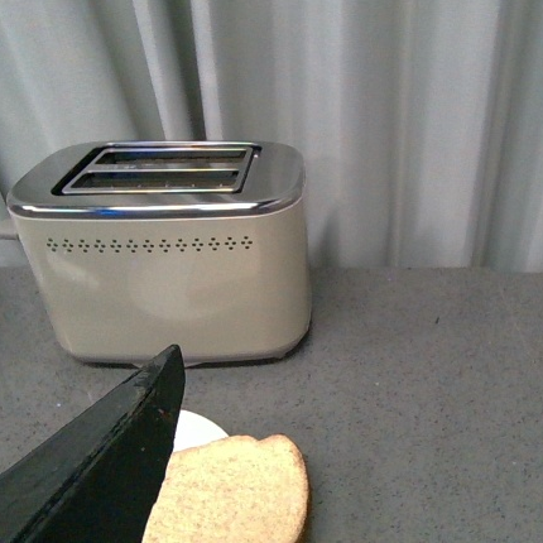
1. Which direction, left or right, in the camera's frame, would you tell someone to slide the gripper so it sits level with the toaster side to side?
left
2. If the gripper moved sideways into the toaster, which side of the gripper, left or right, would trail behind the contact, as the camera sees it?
right
